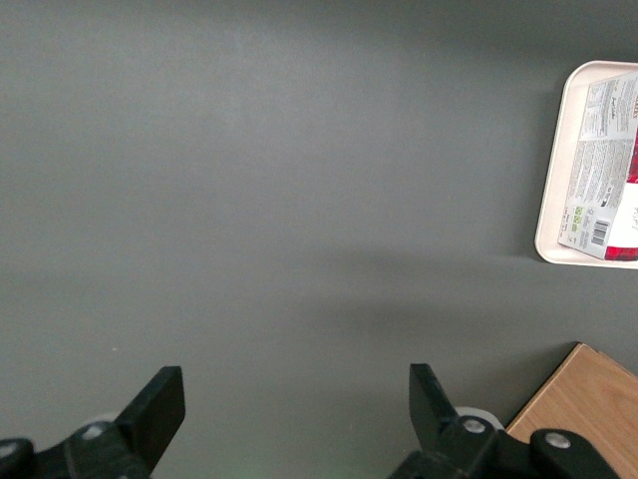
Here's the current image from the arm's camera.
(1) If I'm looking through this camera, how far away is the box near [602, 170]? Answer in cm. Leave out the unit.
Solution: 46.5
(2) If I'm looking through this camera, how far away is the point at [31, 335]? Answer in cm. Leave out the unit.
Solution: 59.0
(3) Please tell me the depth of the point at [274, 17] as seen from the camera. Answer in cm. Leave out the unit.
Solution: 48.5
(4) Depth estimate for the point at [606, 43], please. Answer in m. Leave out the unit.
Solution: 0.487
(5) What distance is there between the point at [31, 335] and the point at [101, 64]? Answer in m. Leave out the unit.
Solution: 0.417
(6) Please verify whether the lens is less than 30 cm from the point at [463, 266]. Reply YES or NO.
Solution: NO.
